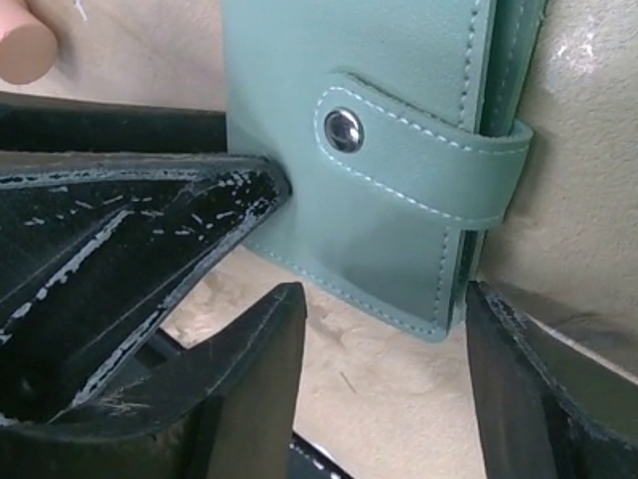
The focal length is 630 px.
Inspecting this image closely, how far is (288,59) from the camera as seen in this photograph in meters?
0.140

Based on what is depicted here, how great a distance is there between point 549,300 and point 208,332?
164 millimetres

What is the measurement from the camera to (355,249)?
0.156m

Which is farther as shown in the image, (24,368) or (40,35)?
(40,35)

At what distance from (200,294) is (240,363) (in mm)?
168

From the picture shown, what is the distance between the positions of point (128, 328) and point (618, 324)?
112 mm

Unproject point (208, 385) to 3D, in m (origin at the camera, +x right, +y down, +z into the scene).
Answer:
(-0.015, 0.020, 0.088)

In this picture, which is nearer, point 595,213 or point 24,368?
point 595,213

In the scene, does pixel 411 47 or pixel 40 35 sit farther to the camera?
pixel 40 35

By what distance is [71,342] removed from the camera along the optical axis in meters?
0.153

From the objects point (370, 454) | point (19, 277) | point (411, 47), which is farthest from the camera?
point (370, 454)

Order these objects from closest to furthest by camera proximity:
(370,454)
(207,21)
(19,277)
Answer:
(19,277)
(207,21)
(370,454)

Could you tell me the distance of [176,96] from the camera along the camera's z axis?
0.209m

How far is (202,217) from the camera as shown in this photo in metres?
0.153

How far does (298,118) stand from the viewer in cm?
14.6

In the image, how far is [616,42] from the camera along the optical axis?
106 mm

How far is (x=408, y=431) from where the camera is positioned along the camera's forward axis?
20.3 cm

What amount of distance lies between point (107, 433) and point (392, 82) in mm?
84

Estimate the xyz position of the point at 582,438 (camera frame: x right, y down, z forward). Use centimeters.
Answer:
(2.6, 1.9, 5.9)

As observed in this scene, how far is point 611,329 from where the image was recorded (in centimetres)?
13.3

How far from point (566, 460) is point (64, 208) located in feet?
0.373

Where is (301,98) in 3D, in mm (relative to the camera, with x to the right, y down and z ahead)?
(-4, -32, 142)

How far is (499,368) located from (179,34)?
0.142m
